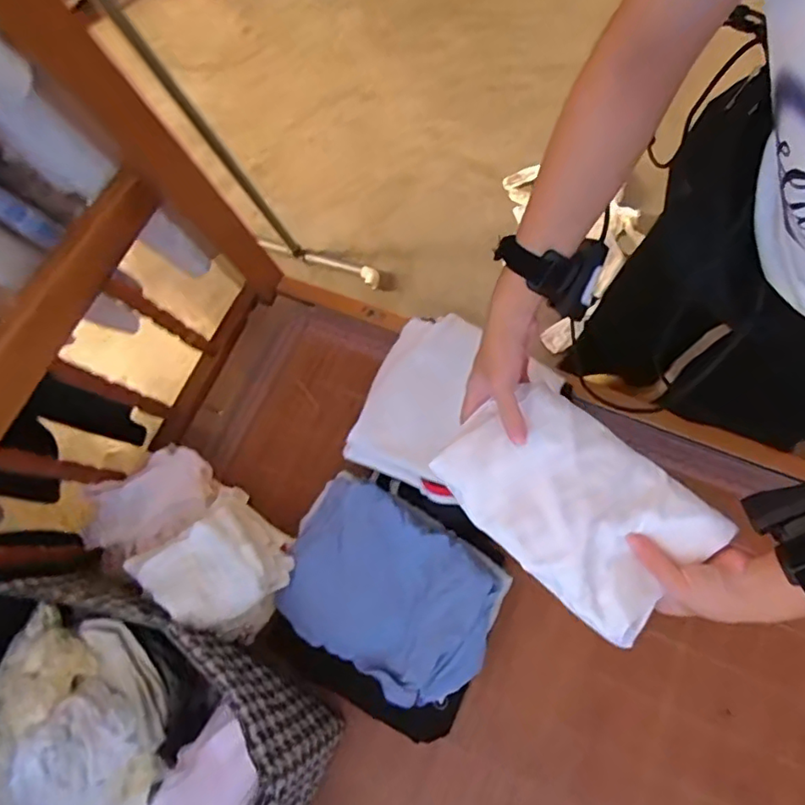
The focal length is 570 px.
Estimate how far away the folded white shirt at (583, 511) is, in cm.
47.0
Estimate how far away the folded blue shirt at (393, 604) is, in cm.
69.1
